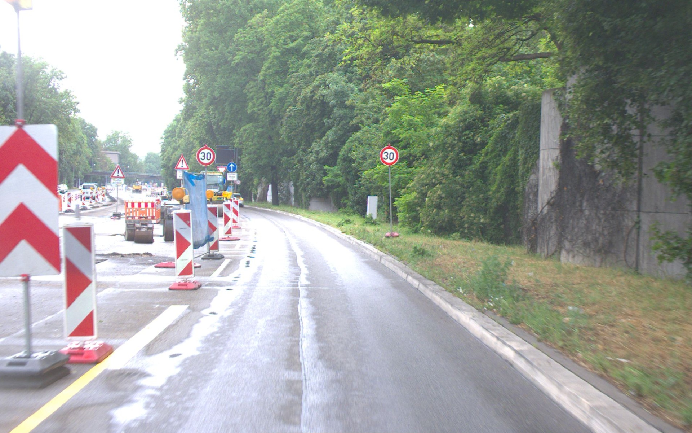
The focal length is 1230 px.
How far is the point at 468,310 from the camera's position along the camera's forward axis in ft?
49.9

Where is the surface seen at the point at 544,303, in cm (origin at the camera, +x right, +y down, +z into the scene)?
(244, 111, 1505)

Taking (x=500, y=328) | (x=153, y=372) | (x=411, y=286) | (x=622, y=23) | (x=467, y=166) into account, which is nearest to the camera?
(x=153, y=372)

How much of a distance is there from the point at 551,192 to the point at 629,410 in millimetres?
23771

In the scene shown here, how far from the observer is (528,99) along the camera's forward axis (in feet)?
140

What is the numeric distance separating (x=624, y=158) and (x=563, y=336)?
13913 millimetres

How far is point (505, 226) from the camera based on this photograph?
3984 cm

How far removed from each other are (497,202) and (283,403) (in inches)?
1254

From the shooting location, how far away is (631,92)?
20.2m

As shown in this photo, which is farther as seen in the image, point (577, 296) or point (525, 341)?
point (577, 296)

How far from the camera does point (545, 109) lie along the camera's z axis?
117 ft

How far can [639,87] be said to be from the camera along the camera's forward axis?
61.7 ft

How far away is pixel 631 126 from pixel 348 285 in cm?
541

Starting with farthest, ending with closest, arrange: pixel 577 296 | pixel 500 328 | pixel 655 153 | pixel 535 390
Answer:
pixel 655 153
pixel 577 296
pixel 500 328
pixel 535 390

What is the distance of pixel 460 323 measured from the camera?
1511 cm

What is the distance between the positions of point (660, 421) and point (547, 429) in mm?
806

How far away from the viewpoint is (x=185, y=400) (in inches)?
364

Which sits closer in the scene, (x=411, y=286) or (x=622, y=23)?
(x=622, y=23)

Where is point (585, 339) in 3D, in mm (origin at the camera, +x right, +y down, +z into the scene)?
(2267, 1181, 11590)

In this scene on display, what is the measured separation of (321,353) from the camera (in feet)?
39.6

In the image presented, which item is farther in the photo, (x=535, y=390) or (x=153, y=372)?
(x=153, y=372)

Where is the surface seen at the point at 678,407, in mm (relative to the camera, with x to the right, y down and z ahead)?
(2179, 1264, 8046)

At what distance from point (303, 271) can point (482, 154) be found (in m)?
19.1
